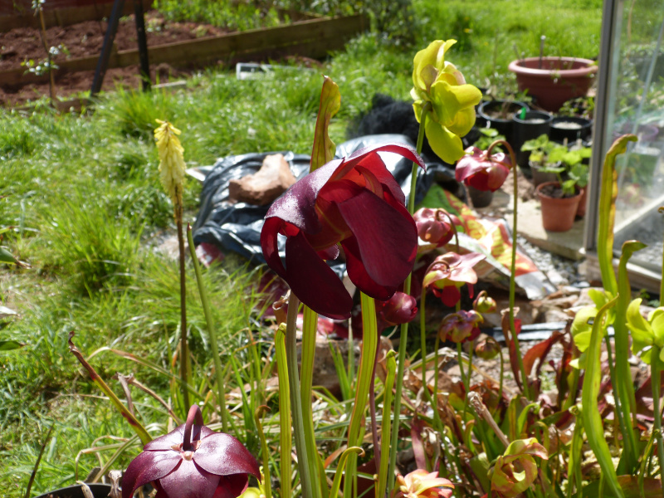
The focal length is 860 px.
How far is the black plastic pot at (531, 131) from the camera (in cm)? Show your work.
Opposite edges: (533, 109), (524, 167)
True span ≈ 21.6 cm
Apparent span = √((533 - 524)² + (167 - 109)²) = 59 px
Distance = focal length × true span / apparent span = 860 × 21.6 / 59 = 314.8 cm
